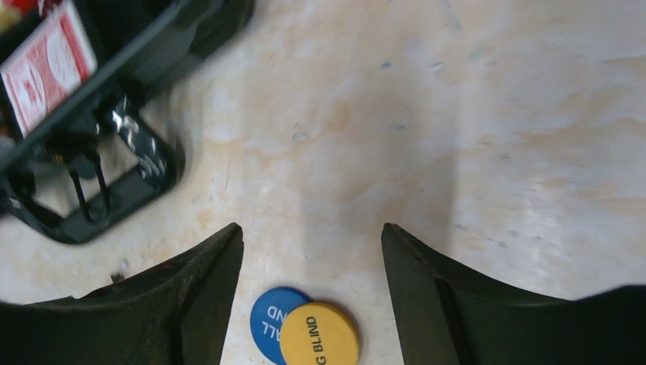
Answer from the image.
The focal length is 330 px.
point x=423, y=237 depth value (m)	0.17
range to point x=174, y=95 (m)	0.23
more distant of point x=110, y=142 / point x=135, y=42	point x=110, y=142
depth to point x=178, y=122 (m)	0.23
closer: point x=139, y=217 or point x=407, y=23	point x=407, y=23
Distance (point x=110, y=142, point x=174, y=95) (m)	0.07
